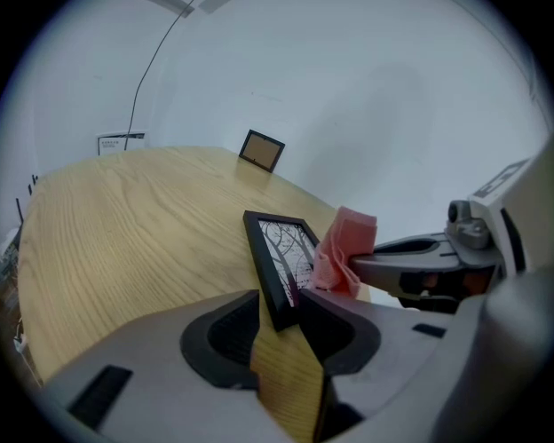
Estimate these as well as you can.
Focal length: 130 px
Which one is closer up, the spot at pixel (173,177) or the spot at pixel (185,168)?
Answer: The spot at pixel (173,177).
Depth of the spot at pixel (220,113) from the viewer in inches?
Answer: ~17.6 inches.
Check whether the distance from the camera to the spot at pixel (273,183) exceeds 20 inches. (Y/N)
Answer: N.
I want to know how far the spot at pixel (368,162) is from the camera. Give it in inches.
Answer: ~14.0 inches.
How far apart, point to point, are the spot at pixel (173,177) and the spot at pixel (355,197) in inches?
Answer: ~19.6 inches.
